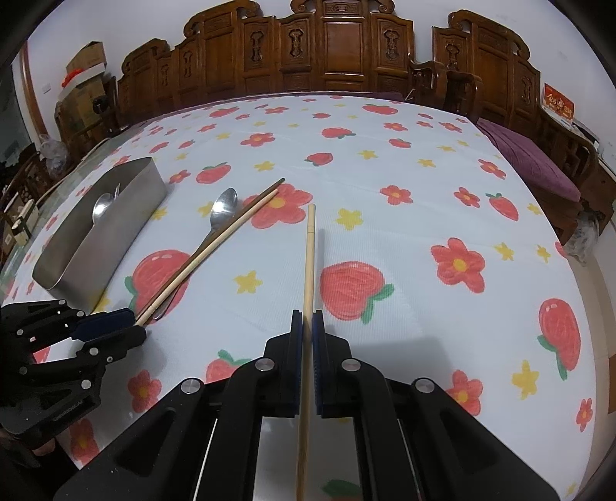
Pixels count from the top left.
1. For the spot at pixel x=480, y=304 and the spot at pixel x=157, y=290, which is farther from the camera?
spot at pixel x=157, y=290
2. Please tell me the depth of the spot at pixel x=210, y=371 as seen from the camera. Use centimetres. Leave out the unit.
13.4
3. Is the spot at pixel x=413, y=93 less than 40 cm away from where the picture was taken?
No.
4. Which one is more in the foreground, the spot at pixel x=285, y=301 or the spot at pixel x=452, y=225?
spot at pixel x=285, y=301
5. If I'm looking through this camera, how far away is the spot at pixel x=322, y=412 in centimetres? Leave out the unit.
6.7
